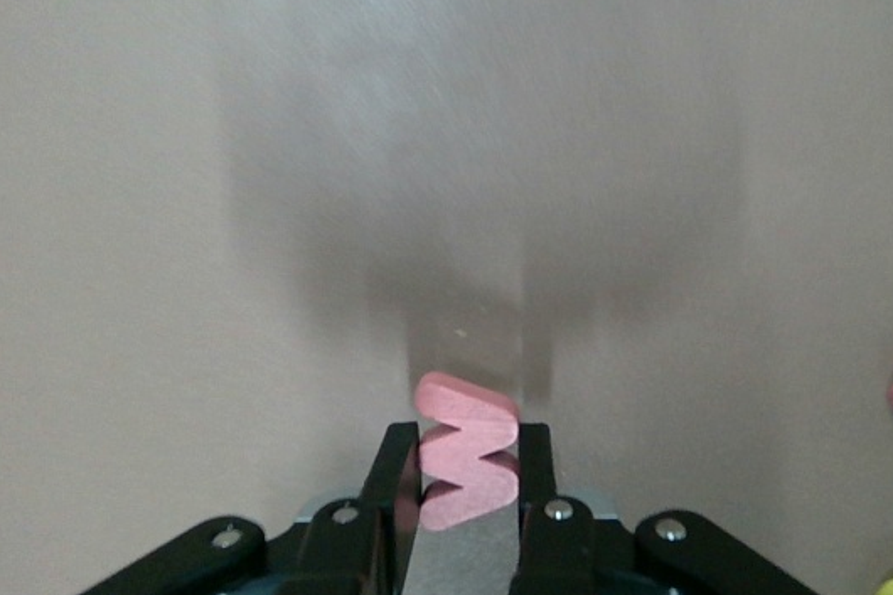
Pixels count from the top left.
The actual length of the red zigzag letter is close to 3.1 cm.
The breadth of the red zigzag letter is about 2.0 cm.
In this image, the depth of the red zigzag letter is roughly 14.7 cm.
